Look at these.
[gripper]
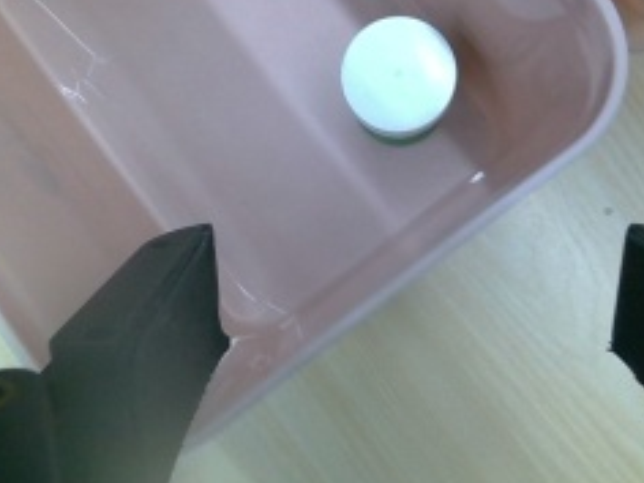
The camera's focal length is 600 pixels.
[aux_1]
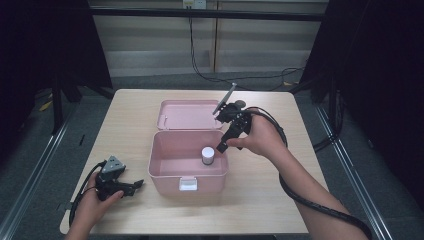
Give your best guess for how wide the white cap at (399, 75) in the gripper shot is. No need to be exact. 4 cm
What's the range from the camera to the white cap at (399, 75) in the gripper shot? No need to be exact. 20 cm
